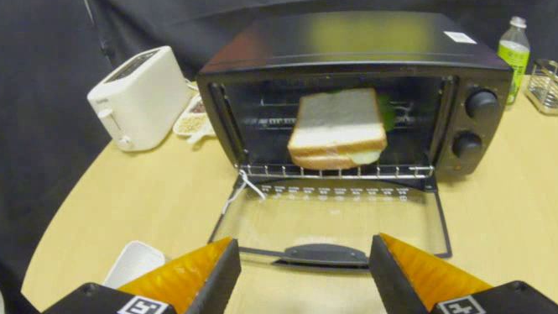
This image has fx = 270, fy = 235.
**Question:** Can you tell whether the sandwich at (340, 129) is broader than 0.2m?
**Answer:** Nope.

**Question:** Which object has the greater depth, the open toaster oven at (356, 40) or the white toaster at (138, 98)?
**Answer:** The white toaster.

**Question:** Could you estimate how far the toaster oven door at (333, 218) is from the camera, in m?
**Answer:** Around 0.317m.

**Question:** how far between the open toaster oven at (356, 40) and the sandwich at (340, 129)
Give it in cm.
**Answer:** Around 11.2cm.

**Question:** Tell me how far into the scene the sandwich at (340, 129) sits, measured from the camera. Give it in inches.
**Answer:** Around 11.1in.

